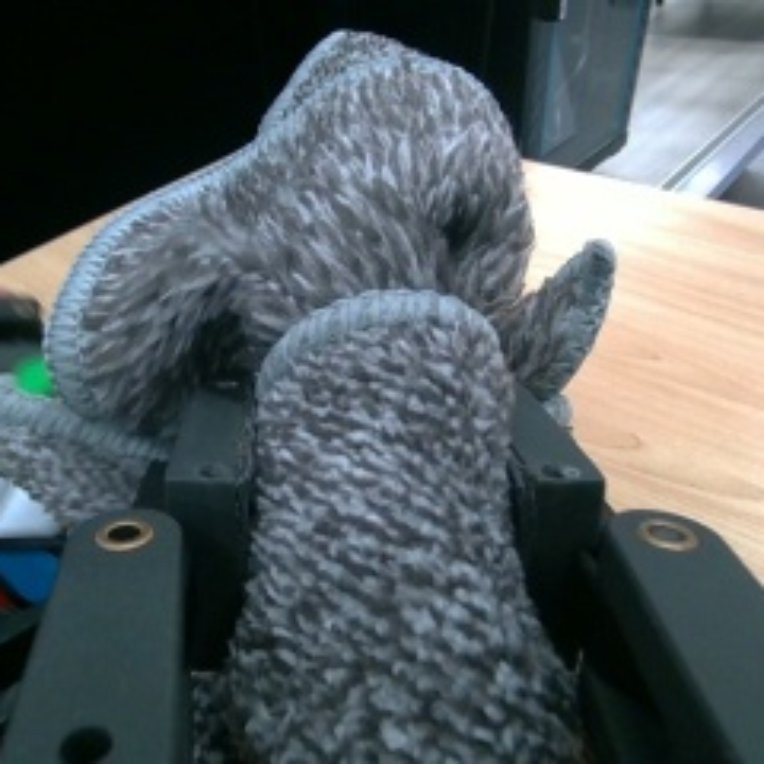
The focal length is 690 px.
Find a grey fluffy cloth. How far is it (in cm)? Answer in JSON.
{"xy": [316, 268], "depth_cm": 9.0}
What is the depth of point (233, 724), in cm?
6.7
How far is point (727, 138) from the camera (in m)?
1.96
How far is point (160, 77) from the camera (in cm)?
111.2
